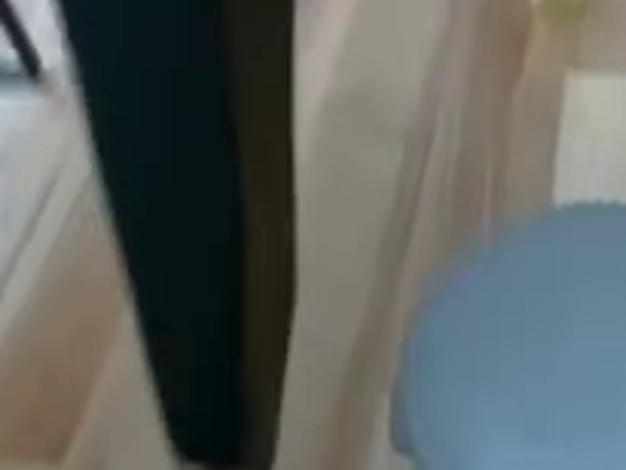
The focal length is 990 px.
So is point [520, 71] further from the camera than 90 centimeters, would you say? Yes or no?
No.
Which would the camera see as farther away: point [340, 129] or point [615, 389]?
Point [340, 129].
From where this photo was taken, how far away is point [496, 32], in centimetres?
Approximately 38.3 centimeters.
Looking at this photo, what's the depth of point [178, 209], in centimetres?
Approximately 6.4 centimeters.
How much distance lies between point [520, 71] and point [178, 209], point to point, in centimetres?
Approximately 31.8 centimeters.
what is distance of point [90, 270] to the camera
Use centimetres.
Approximately 34.2 centimeters.
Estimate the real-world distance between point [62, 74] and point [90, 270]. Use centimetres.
Approximately 10.6 centimeters.
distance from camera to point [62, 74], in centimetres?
Approximately 41.5 centimeters.
